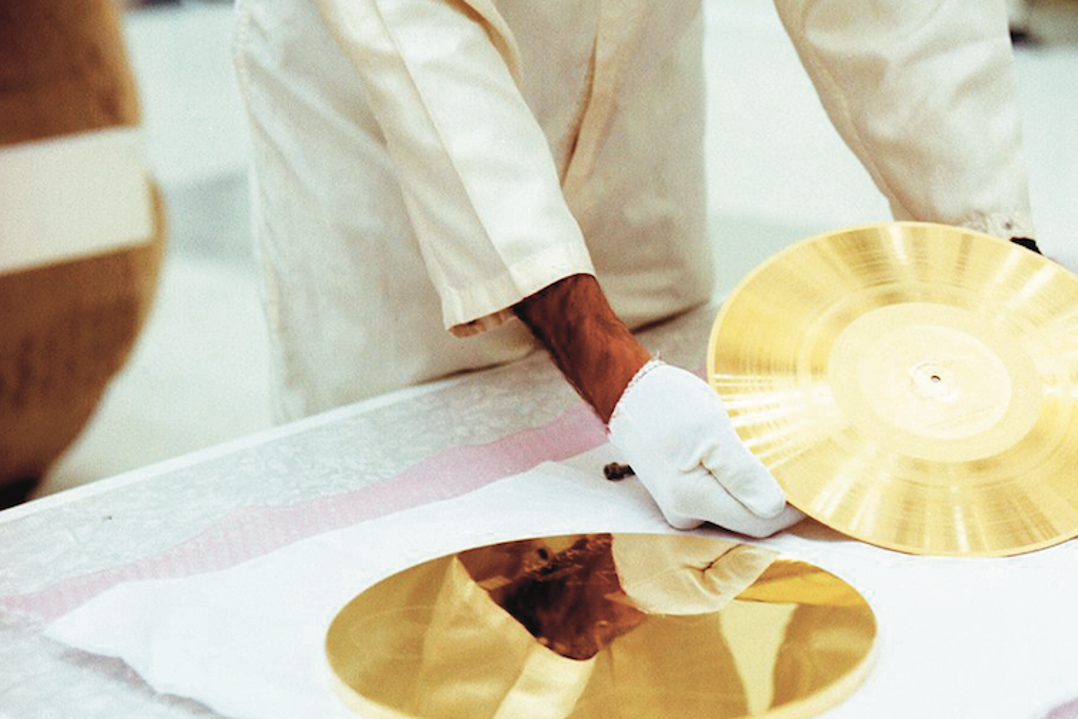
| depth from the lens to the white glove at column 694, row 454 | 185 cm |
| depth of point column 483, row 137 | 198 cm |
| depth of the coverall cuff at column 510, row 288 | 199 cm |
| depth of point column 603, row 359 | 194 cm |
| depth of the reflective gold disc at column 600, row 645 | 167 cm |
